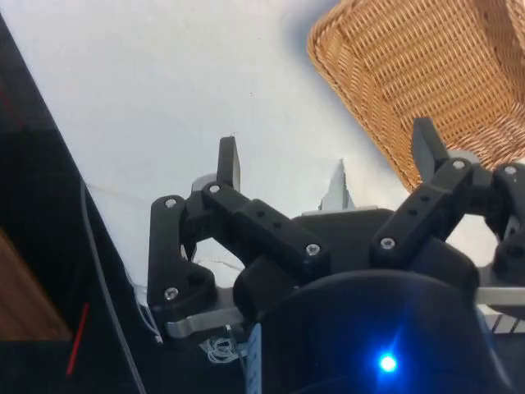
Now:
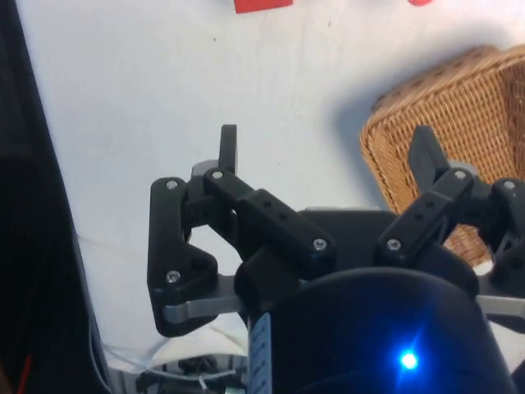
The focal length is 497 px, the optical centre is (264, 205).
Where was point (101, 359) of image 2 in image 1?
[138, 302]
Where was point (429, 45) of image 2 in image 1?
out of view
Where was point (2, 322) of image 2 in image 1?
[63, 278]
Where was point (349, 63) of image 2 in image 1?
out of view
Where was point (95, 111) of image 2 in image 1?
[68, 57]
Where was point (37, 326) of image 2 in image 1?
[92, 279]
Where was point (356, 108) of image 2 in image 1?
[314, 24]
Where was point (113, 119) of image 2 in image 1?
[86, 63]
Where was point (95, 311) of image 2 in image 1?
[120, 255]
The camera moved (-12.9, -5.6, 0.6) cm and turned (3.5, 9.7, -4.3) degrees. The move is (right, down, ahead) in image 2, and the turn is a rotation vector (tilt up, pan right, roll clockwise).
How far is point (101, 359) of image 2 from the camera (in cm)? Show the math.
In image 1: (138, 302)
Lens distortion: small
Corrected for the turn = (138, 302) rotated by (-3.5, -9.7, 4.3) degrees = (32, 327)
Shift in x = 32 - 101 = -69 px
Pixels from centre = 32 - 264 = -232 px
Depth = (focal length · move right - pixels from centre · move ahead) / shift = (497 · (-12.9) - (-232) · 0.6) / (-69) = (-6411.3 - (-139.2)) / (-69) = -6272.1 / (-69) = 90.9 cm
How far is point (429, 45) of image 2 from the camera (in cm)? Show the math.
In image 1: out of view, so can't triangulate
Depth ≈ 51.1 cm
